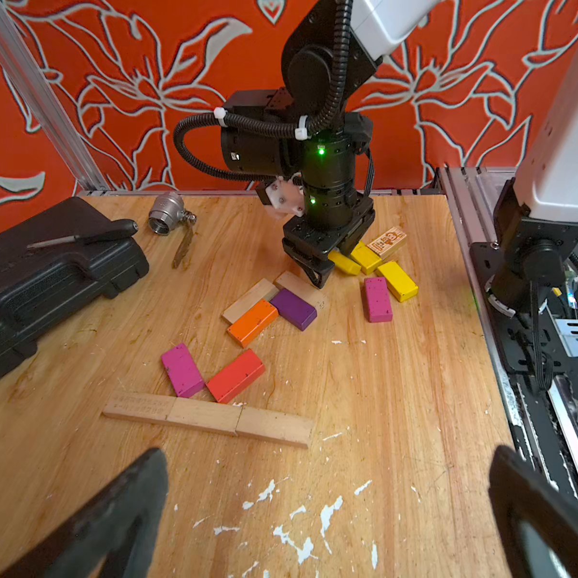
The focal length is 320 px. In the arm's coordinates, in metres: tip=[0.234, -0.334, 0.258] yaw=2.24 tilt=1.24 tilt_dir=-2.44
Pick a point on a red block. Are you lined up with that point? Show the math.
Red block: at (230, 382)
Spot straight below the gripper: (351, 559)
Error right in the picture ~ -0.127 m
Error up in the picture ~ 0.144 m
Picture right, in the arm's axes = (cos(yaw), sin(yaw)) = (cos(2.24), sin(2.24)) = (-0.620, 0.784)
Picture up, in the arm's axes = (-sin(yaw), cos(yaw)) = (-0.784, -0.620)
Move = error right * picture right + error up * picture up = -0.127 * (-0.620, 0.784) + 0.144 * (-0.784, -0.620) = (-0.034, -0.189) m
New position = tip + move = (0.234, -0.334) + (-0.034, -0.189) = (0.200, -0.523) m
Distance to move = sqrt((-0.034)**2 + (-0.189)**2) = 0.192 m
Lined up (within 0.02 m)? 0.192 >= 0.02, so no
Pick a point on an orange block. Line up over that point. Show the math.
Orange block: at (256, 320)
Spot straight below the gripper: (351, 559)
Error right in the picture ~ -0.110 m
Error up in the picture ~ 0.224 m
Picture right, in the arm's axes = (cos(yaw), sin(yaw)) = (cos(2.24), sin(2.24)) = (-0.620, 0.784)
Picture up, in the arm's axes = (-sin(yaw), cos(yaw)) = (-0.784, -0.620)
Move = error right * picture right + error up * picture up = -0.110 * (-0.620, 0.784) + 0.224 * (-0.784, -0.620) = (-0.107, -0.225) m
New position = tip + move = (0.234, -0.334) + (-0.107, -0.225) = (0.127, -0.559) m
Distance to move = sqrt((-0.107)**2 + (-0.225)**2) = 0.249 m
Lined up already (within 0.02 m)? 0.249 >= 0.02, so no
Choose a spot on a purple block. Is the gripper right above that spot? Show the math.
Purple block: at (185, 376)
Spot straight below the gripper: (351, 559)
Error right in the picture ~ -0.182 m
Error up in the picture ~ 0.152 m
Picture right, in the arm's axes = (cos(yaw), sin(yaw)) = (cos(2.24), sin(2.24)) = (-0.620, 0.784)
Picture up, in the arm's axes = (-sin(yaw), cos(yaw)) = (-0.784, -0.620)
Move = error right * picture right + error up * picture up = -0.182 * (-0.620, 0.784) + 0.152 * (-0.784, -0.620) = (-0.006, -0.237) m
New position = tip + move = (0.234, -0.334) + (-0.006, -0.237) = (0.228, -0.571) m
Distance to move = sqrt((-0.006)**2 + (-0.237)**2) = 0.237 m
Lined up (within 0.02 m)? 0.237 >= 0.02, so no
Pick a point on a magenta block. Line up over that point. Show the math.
Magenta block: at (377, 306)
Spot straight below the gripper: (351, 559)
Error right in the picture ~ 0.046 m
Error up in the picture ~ 0.237 m
Picture right, in the arm's axes = (cos(yaw), sin(yaw)) = (cos(2.24), sin(2.24)) = (-0.620, 0.784)
Picture up, in the arm's axes = (-sin(yaw), cos(yaw)) = (-0.784, -0.620)
Move = error right * picture right + error up * picture up = 0.046 * (-0.620, 0.784) + 0.237 * (-0.784, -0.620) = (-0.214, -0.111) m
New position = tip + move = (0.234, -0.334) + (-0.214, -0.111) = (0.020, -0.445) m
Distance to move = sqrt((-0.214)**2 + (-0.111)**2) = 0.241 m
Lined up already (within 0.02 m)? 0.241 >= 0.02, so no
